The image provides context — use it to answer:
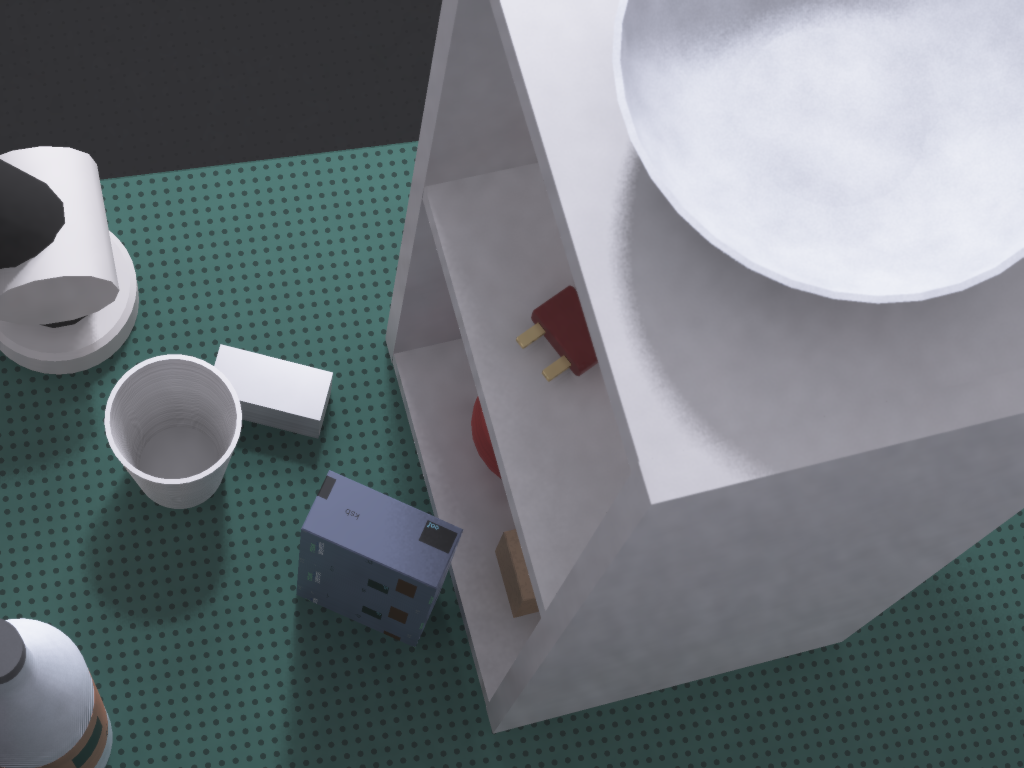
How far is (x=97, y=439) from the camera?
1.364 metres

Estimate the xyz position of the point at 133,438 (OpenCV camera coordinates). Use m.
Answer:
(-0.239, 0.034, 1.331)

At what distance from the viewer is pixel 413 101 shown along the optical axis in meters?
2.141

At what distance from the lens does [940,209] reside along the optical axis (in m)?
0.834

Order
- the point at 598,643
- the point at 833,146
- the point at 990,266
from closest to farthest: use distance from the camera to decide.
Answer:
the point at 990,266 → the point at 833,146 → the point at 598,643

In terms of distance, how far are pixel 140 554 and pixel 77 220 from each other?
0.226 metres

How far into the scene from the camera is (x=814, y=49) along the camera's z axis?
85.5 cm

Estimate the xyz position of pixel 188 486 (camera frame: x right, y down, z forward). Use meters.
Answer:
(-0.194, 0.062, 1.269)

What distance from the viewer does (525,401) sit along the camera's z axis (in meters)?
1.093

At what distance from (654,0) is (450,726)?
633mm

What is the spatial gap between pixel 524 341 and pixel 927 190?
0.998 feet

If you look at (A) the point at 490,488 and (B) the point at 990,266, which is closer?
(B) the point at 990,266

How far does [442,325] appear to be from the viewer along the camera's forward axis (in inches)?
53.46

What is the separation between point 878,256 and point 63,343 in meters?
0.677

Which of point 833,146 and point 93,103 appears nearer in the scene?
point 833,146

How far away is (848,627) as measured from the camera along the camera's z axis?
1.316m

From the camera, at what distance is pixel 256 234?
142.0 centimetres
